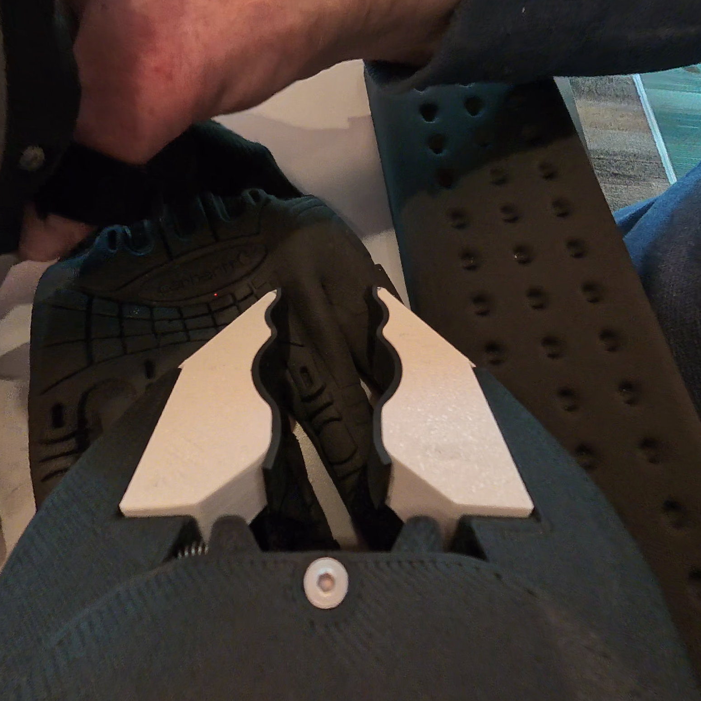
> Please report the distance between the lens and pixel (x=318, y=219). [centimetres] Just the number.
15.6
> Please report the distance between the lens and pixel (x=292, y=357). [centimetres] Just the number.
13.0
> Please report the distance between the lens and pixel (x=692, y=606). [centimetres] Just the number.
13.3
